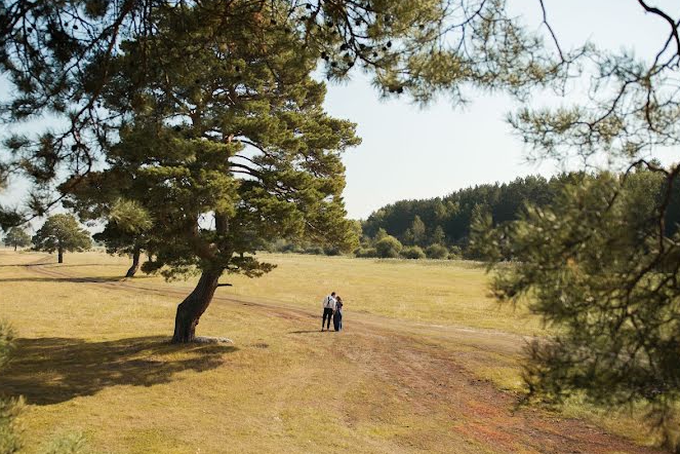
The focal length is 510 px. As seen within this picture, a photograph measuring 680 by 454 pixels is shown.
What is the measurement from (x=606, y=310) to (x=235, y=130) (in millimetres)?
12399

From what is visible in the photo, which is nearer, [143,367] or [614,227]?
[614,227]

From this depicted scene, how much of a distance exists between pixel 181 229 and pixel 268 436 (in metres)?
6.15

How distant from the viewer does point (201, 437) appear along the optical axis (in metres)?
9.85

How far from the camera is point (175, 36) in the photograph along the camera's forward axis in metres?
5.19

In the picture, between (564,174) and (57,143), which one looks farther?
(57,143)

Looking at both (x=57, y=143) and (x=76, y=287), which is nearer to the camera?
(x=57, y=143)

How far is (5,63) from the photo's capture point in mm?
4244

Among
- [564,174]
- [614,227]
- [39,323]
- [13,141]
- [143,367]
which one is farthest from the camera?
[39,323]

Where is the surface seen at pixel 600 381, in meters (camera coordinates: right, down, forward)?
(1.34, 0.80, 2.77)

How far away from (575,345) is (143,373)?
13766mm

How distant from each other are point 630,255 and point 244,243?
12.2 meters

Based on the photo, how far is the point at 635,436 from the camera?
1118 centimetres

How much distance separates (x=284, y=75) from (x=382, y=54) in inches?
105

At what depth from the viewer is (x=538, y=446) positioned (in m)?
10.4

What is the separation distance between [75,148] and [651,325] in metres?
4.82

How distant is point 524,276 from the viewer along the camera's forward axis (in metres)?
2.71

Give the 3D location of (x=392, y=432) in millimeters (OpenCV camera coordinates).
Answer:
(1053, 4241, 10766)

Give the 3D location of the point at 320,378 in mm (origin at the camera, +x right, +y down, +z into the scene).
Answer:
(-591, 4342, 14794)

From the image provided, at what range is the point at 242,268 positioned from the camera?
1553 cm

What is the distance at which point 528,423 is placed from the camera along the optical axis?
38.5 feet

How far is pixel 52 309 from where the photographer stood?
24.9 metres

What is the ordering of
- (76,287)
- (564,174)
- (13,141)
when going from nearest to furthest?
(564,174)
(13,141)
(76,287)
